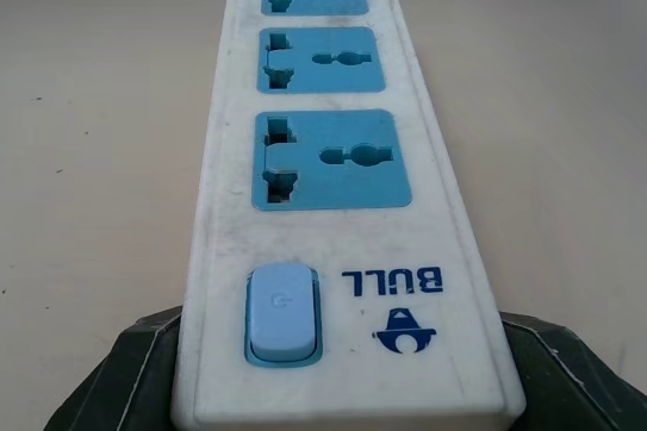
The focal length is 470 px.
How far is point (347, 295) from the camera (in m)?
0.08
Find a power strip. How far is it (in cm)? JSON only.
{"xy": [343, 347], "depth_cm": 7.5}
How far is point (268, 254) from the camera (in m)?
0.09
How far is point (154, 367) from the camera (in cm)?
7.0
